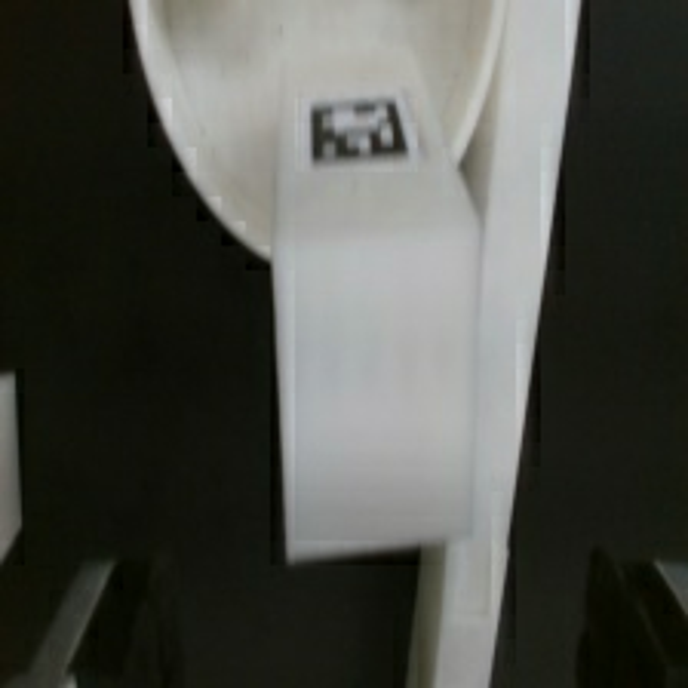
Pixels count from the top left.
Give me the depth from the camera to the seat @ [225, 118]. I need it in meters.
0.148 m.

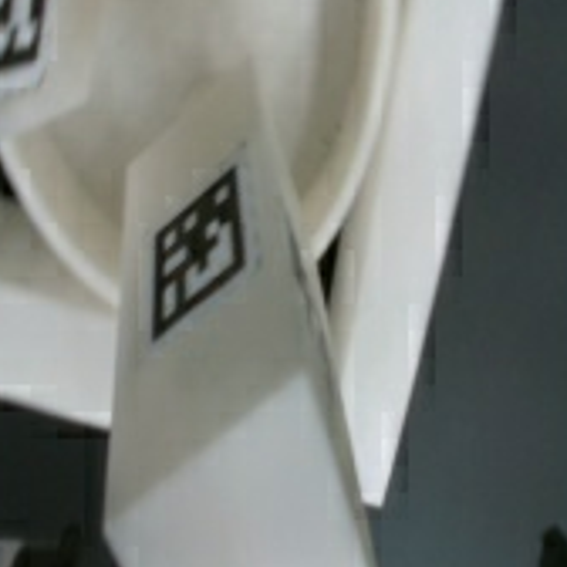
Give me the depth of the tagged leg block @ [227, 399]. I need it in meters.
0.080 m.

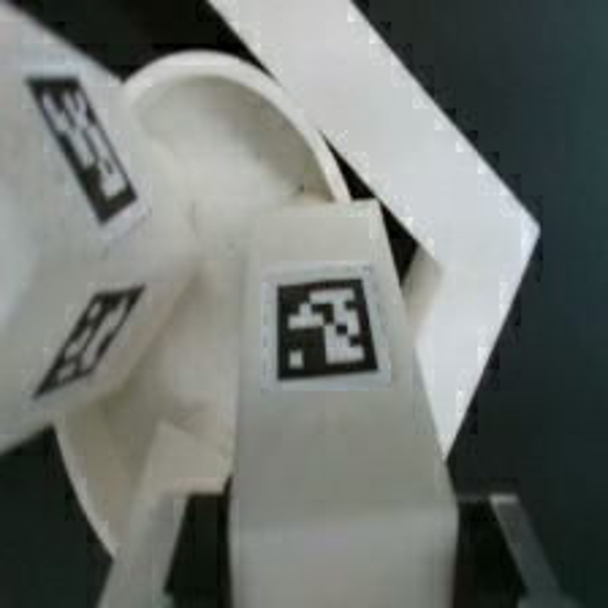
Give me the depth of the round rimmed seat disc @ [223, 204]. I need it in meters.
0.145 m.

